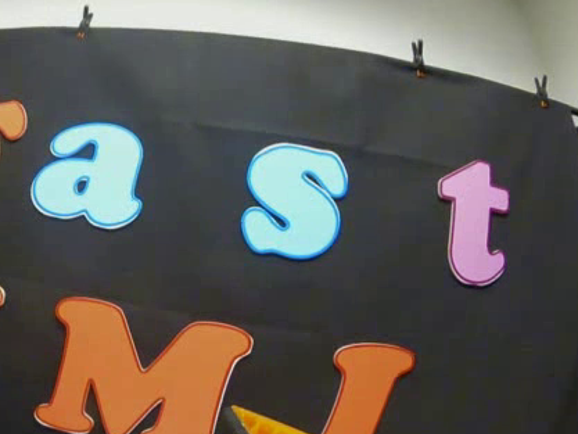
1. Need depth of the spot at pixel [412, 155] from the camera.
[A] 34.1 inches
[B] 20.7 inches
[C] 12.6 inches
[A] 34.1 inches
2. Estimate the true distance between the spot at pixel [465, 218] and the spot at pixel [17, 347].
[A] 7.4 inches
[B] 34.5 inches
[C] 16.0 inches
[B] 34.5 inches
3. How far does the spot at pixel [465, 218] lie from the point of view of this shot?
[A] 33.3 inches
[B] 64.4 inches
[A] 33.3 inches
